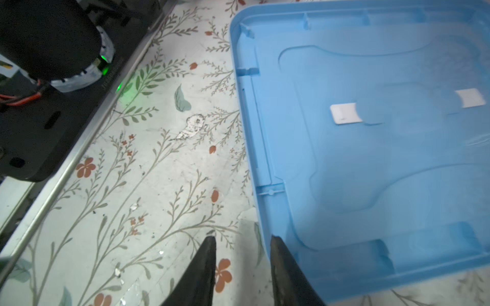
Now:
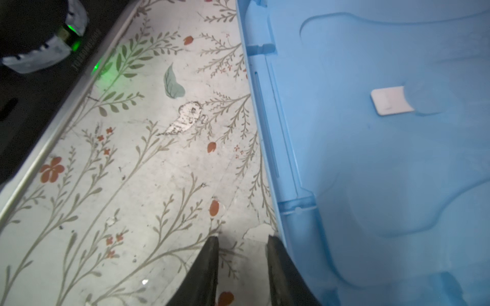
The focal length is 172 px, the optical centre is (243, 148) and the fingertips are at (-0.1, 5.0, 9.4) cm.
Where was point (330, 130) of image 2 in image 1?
[301, 136]
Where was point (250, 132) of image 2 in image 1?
[242, 138]
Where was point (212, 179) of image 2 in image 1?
[213, 174]
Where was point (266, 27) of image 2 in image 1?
[253, 54]
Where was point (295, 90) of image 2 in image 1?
[276, 105]
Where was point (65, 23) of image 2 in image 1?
[100, 54]
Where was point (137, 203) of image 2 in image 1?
[154, 193]
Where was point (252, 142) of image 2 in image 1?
[244, 145]
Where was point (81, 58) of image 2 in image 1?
[108, 79]
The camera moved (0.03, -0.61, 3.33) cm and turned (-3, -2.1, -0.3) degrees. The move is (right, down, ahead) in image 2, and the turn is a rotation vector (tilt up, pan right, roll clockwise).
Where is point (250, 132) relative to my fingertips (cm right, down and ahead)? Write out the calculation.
In image 1: (242, 138)
Lens distortion: small
With the camera's turn undone = (242, 138) rotated by (3, 2.1, 0.3) degrees = (248, 129)
Shift in y = 129 - 132 = -3 px, too small to triangulate
Estimated depth: about 11.8 cm
Right of the camera = (x - centre x) * depth / focal length = (250 - 243) * 11.8 / 172 = 0.5 cm
Down from the camera = (y - centre y) * depth / focal length = (132 - 148) * 11.8 / 172 = -1.1 cm
From the fingertips = (right, down, depth) - fingertips = (0.5, -1.1, 11.8) - (-0.1, 5.0, 9.4) = (0.6, -6.1, 2.4) cm
Is that point where the fingertips would close? no
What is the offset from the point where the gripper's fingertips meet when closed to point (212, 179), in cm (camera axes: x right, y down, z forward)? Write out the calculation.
In image 1: (213, 174)
Lens distortion: small
With the camera's turn undone = (213, 174) rotated by (3, 2.1, 0.3) degrees = (220, 165)
Shift in y = 165 - 179 = -14 px
Pixels from centre = 165 - 148 = 17 px
Depth = (focal length * move down - pixels from centre * move ahead) / shift = (172 * (-0.61) - 17 * 3.33) / (-14) = (-104.92 - 56.61) / (-14) = -161.53 / (-14) = 11.5 cm
Right of the camera = (x - centre x) * depth / focal length = (212 - 243) * 11.5 / 172 = -2.1 cm
Down from the camera = (y - centre y) * depth / focal length = (179 - 148) * 11.5 / 172 = 2.1 cm
From the fingertips = (right, down, depth) - fingertips = (-2.1, 2.1, 11.5) - (-0.1, 5.0, 9.4) = (-2.0, -2.9, 2.1) cm
Is that point where the fingertips would close? no
